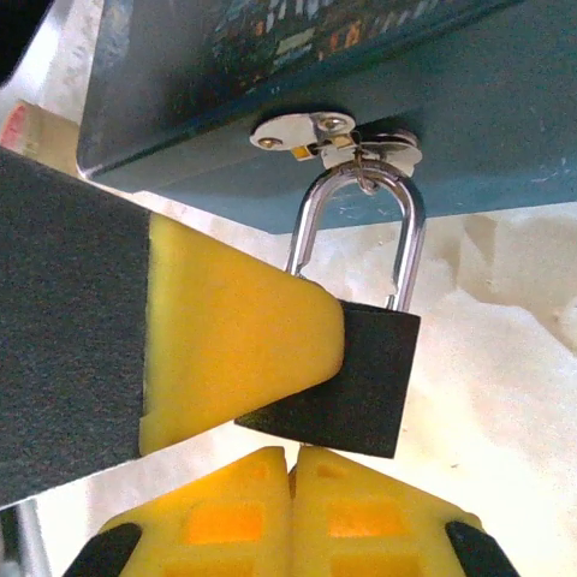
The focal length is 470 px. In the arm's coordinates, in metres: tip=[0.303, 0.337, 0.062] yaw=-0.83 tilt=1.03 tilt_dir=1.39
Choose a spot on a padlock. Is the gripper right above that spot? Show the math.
Padlock: at (354, 373)
Where the gripper would land: (290, 472)
Offset right in the image ≈ 0.014 m
Offset up in the image ≈ 0.018 m
Image right, in the arm's axes = (cos(yaw), sin(yaw)) = (cos(-0.83), sin(-0.83)) = (0.675, -0.738)
Image up, in the arm's axes = (-sin(yaw), cos(yaw)) = (0.738, 0.675)
Move = offset right × image right + offset up × image up = 0.014 × (0.675, -0.738) + 0.018 × (0.738, 0.675) = (0.023, 0.002) m
Target = tip + move = (0.303, 0.337) + (0.023, 0.002) = (0.326, 0.339) m
Distance to move = √(0.023² + 0.002²) = 0.023 m
Lined up (within 0.02 m)? 0.023 ≥ 0.02, so no
